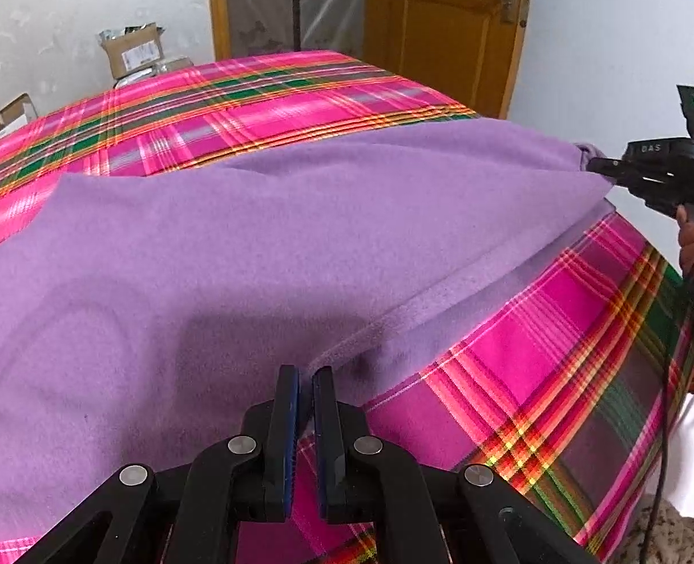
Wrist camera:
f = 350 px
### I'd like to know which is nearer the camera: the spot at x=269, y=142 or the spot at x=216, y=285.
The spot at x=216, y=285.

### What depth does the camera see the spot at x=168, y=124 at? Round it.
About 13 inches.

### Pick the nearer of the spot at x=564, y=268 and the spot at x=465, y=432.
The spot at x=465, y=432.

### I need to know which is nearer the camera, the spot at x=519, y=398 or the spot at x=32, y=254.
The spot at x=519, y=398.

